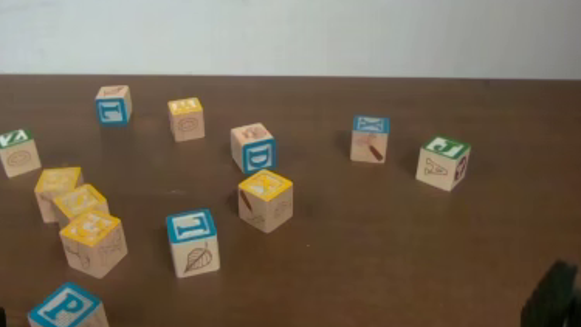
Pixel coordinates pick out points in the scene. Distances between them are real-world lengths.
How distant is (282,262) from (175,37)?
1.190ft

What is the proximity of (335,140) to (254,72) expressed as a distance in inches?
7.28

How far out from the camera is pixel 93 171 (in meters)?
0.440

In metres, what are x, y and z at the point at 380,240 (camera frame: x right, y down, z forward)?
(0.063, 0.054, 0.369)

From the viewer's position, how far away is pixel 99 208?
0.352m

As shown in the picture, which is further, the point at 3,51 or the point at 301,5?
the point at 3,51

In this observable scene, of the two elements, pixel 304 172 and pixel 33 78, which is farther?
pixel 33 78

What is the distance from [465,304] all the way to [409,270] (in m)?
0.039

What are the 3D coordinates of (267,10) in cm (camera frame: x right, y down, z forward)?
(-2.8, -17.9, 57.8)

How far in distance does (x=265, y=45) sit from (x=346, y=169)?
0.751 feet

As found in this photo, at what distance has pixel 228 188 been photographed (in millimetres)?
421

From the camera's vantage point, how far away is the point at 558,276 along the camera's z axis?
0.095m

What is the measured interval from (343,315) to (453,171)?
0.160 m

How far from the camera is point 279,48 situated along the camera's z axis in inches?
23.81

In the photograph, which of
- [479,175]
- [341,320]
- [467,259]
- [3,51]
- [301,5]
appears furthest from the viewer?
[3,51]

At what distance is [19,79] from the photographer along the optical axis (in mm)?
617

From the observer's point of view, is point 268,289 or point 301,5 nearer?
point 268,289

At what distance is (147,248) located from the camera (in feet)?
1.171

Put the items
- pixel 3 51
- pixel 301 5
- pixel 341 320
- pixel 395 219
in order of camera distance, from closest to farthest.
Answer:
pixel 341 320, pixel 395 219, pixel 301 5, pixel 3 51

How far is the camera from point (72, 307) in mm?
273

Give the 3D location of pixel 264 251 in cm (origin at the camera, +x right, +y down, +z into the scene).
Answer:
(-1.9, 6.2, 35.7)

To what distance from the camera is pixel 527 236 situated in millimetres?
378

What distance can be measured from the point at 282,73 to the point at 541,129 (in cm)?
28.6
